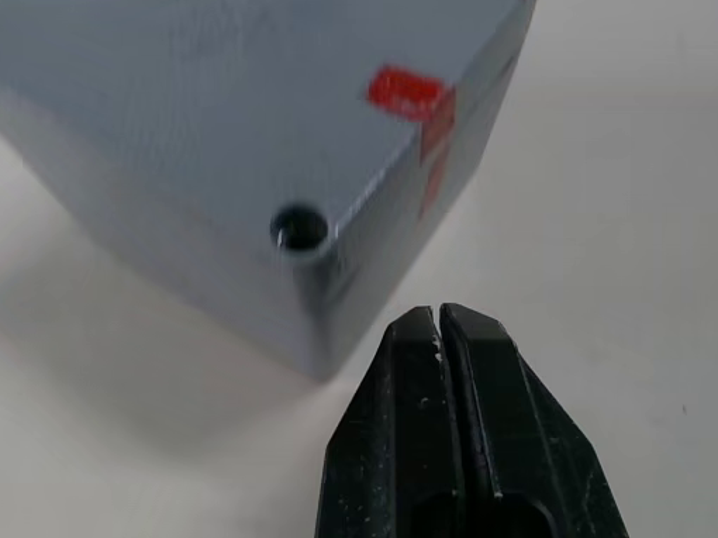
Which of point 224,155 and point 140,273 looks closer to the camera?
point 224,155

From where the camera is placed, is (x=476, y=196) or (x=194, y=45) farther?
(x=476, y=196)

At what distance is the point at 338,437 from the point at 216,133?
1.79 inches

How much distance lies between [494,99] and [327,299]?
2.60 inches

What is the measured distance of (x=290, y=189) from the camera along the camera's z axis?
7.6 centimetres

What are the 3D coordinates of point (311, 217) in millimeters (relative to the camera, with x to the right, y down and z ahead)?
(-6, -7, 74)

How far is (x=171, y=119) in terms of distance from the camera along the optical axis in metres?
0.08

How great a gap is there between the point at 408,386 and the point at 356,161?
0.03 m

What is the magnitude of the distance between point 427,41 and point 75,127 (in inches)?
2.17

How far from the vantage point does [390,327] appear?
8.4cm

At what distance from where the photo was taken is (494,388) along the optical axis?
2.65 inches

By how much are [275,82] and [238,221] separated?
0.03 meters

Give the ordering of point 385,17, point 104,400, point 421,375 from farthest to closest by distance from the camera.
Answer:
1. point 104,400
2. point 385,17
3. point 421,375

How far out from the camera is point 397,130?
0.268 feet

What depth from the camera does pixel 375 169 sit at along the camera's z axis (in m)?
0.08

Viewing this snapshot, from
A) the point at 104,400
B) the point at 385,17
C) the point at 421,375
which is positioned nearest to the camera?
the point at 421,375

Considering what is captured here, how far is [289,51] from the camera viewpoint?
0.290ft

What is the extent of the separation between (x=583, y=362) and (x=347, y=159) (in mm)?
80

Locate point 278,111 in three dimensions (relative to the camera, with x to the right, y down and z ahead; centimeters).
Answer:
(-1.2, -2.3, 8.3)

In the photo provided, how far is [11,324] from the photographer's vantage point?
13.0cm

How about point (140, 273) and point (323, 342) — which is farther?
point (140, 273)

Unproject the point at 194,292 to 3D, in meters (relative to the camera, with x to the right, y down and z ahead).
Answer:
(-0.033, 0.005, 0.114)

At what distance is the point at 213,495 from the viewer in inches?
4.41
